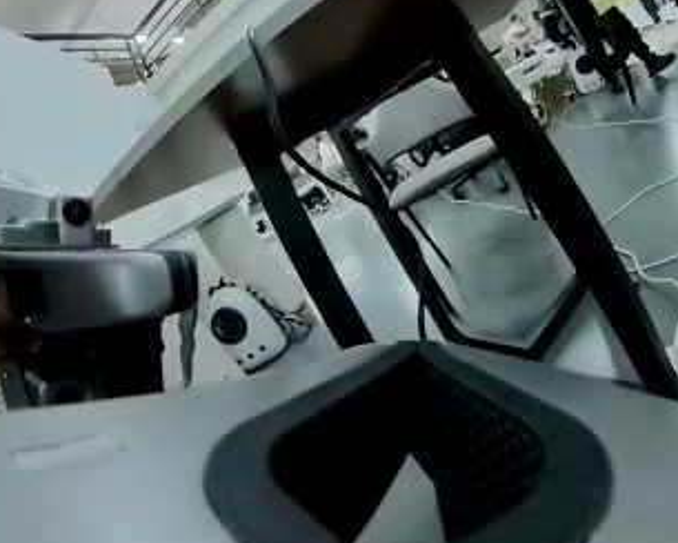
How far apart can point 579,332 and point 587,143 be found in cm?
133.8

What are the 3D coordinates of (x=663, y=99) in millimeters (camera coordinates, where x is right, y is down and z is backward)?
(1752, -850, -1110)

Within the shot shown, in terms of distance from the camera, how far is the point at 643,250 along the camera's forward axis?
68.2cm

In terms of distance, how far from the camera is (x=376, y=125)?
49.66 inches

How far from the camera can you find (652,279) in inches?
23.30

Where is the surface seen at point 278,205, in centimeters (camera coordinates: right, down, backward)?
(-8.6, -8.9, -47.5)

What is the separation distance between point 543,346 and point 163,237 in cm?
145.3

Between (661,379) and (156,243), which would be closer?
(661,379)

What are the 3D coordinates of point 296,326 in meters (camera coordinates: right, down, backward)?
(-0.220, 0.284, -1.839)

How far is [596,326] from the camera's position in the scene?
659 millimetres

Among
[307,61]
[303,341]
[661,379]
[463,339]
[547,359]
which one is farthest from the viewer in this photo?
[303,341]

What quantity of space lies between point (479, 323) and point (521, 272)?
0.798 ft

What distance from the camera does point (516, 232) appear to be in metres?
1.256

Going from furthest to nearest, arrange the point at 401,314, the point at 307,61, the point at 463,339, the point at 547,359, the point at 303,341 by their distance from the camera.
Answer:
1. the point at 303,341
2. the point at 401,314
3. the point at 463,339
4. the point at 547,359
5. the point at 307,61

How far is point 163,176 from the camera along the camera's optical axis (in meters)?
0.416

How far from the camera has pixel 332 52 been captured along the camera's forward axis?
285 millimetres

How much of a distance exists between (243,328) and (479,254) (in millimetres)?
1120

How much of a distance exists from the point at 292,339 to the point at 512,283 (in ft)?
3.734

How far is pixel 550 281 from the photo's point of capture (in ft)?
2.974

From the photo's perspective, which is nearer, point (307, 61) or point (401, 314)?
point (307, 61)

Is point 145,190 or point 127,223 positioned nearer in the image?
point 145,190

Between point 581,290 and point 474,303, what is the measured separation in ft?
1.296

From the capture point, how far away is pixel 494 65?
0.290 m
